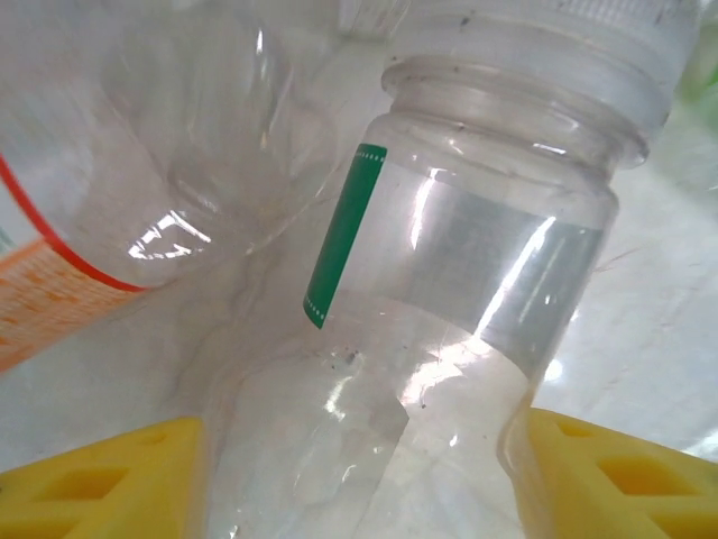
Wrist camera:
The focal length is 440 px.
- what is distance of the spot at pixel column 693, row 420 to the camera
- Around 0.161 metres.
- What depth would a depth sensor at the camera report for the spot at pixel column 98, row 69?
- Roughly 0.121 metres from the viewpoint.
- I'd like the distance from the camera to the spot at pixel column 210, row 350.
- Roughly 0.131 metres from the viewpoint.
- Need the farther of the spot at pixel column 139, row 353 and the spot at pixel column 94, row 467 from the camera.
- The spot at pixel column 139, row 353, it's more distant.
